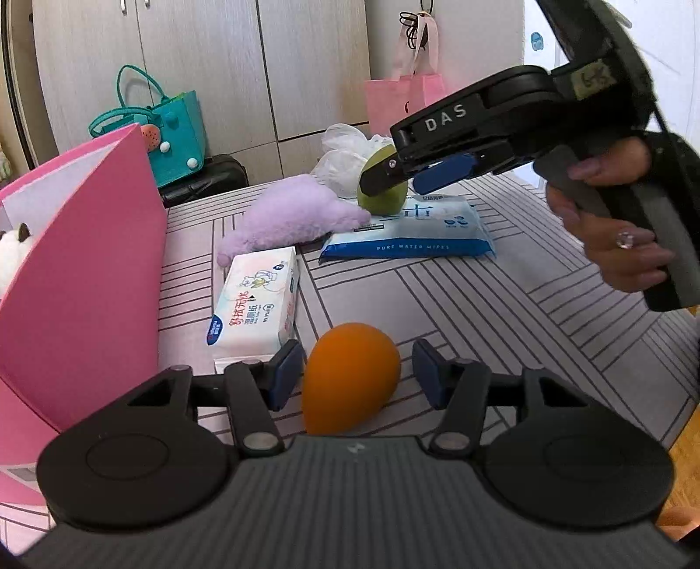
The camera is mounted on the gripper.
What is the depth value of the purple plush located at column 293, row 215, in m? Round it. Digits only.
0.23
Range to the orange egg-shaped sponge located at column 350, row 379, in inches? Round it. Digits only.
5
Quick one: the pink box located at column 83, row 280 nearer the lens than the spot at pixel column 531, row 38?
yes
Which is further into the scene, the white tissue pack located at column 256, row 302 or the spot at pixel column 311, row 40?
spot at pixel column 311, row 40
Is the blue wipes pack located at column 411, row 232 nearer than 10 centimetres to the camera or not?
no
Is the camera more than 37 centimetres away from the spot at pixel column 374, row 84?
yes
